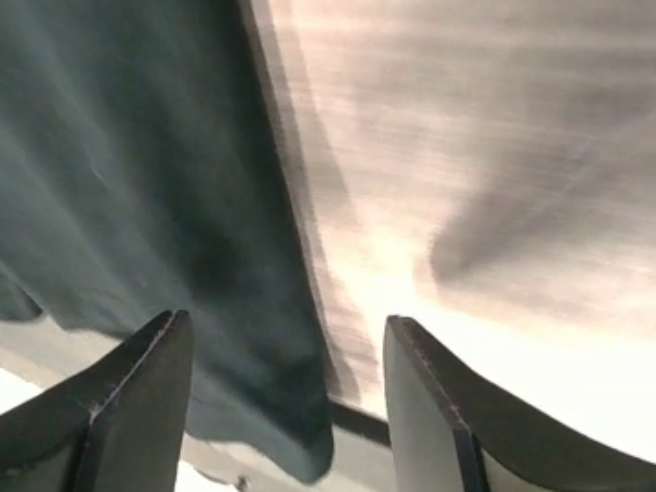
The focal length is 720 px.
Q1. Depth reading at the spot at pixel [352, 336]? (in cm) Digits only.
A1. 18.4

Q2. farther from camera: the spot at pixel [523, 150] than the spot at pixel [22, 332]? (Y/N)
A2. N

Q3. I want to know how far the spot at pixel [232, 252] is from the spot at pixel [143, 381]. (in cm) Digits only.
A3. 6.0

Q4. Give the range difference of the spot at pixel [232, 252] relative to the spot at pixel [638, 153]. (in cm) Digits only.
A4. 5.5

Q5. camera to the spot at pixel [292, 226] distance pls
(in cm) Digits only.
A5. 15.7

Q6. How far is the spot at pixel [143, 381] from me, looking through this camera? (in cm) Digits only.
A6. 10.0

